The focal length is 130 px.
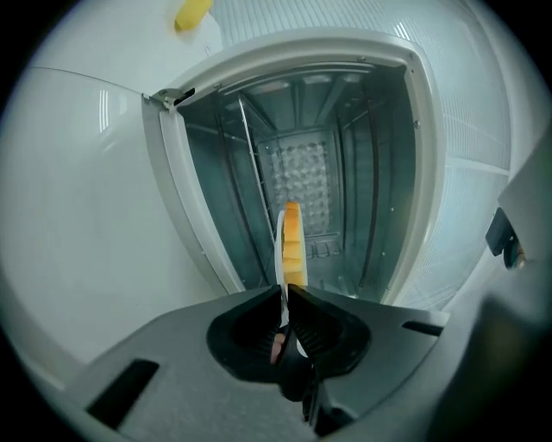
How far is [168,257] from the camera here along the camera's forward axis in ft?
0.38

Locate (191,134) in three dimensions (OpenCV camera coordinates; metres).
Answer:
(-0.097, -0.096, 0.113)

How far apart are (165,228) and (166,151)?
0.277 ft

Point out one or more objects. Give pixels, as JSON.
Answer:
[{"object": "plate", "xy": [279, 246]}]

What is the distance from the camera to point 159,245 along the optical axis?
0.354 ft

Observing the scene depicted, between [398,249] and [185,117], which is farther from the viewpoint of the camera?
[398,249]

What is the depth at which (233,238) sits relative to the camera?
19.0 centimetres

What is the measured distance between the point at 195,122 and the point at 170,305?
201mm

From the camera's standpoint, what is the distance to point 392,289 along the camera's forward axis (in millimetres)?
139

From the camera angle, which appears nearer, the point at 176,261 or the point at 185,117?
the point at 185,117

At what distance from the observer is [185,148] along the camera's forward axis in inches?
4.39

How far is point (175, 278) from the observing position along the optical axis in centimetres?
11.9

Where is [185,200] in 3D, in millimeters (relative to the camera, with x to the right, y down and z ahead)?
(-105, -22, 128)

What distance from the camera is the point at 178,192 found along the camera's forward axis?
123 mm

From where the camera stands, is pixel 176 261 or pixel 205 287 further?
pixel 205 287

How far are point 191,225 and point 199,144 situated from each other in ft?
0.32

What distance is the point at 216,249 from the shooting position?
15.6 cm

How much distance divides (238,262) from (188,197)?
12.1cm
